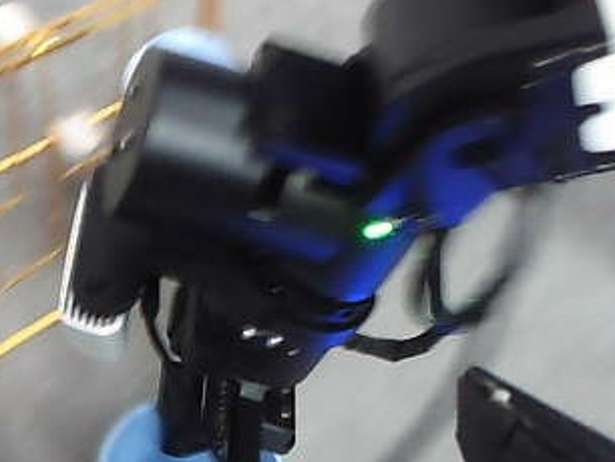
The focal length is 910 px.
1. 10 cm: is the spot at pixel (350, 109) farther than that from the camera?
yes
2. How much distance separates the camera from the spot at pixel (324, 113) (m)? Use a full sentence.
The z-distance from the camera to the spot at pixel (324, 113) is 0.278 m.
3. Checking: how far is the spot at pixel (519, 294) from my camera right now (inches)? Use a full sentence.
The depth of the spot at pixel (519, 294) is 24.9 in.
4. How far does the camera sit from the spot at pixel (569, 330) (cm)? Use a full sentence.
The spot at pixel (569, 330) has a depth from the camera of 62.3 cm.
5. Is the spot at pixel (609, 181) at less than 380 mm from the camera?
no
